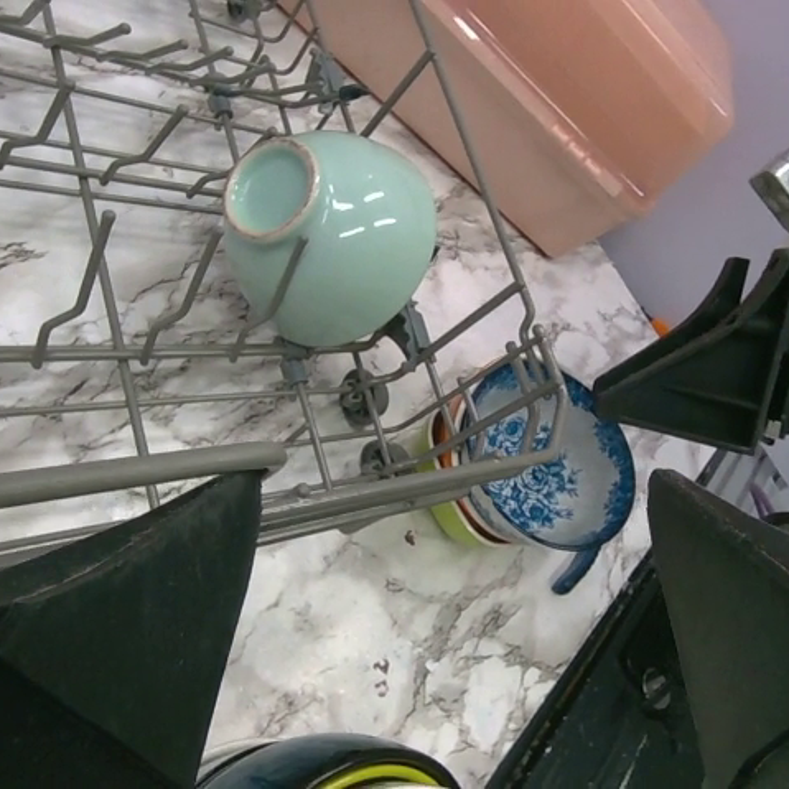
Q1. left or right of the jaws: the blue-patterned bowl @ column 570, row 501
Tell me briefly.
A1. right

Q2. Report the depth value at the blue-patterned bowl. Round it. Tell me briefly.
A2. 40 cm or so.

